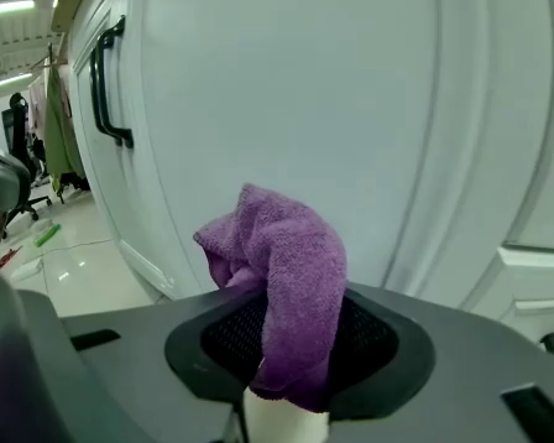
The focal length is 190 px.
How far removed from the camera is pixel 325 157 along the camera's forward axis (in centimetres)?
7.4

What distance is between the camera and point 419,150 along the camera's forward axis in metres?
0.054

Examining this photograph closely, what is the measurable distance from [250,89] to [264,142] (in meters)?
0.026

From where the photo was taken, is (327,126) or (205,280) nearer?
(327,126)

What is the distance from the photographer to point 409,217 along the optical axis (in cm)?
6.8

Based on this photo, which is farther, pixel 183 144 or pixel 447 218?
pixel 183 144

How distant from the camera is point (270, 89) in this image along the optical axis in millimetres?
69

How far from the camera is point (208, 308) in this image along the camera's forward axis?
78 mm

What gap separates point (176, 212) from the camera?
159 mm

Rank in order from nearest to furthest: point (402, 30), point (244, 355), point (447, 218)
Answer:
point (402, 30)
point (447, 218)
point (244, 355)

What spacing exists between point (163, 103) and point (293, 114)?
0.099 meters

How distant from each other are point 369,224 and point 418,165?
34 mm

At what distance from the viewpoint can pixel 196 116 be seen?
0.097 meters

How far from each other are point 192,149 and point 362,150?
10.2cm

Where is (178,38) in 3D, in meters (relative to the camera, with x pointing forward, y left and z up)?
(0.074, 0.064, 0.104)

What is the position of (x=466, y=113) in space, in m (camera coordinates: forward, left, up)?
(0.037, -0.064, 0.034)

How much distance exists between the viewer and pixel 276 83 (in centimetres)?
6.6

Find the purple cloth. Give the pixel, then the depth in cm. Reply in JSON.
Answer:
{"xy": [286, 270], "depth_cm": 8.5}
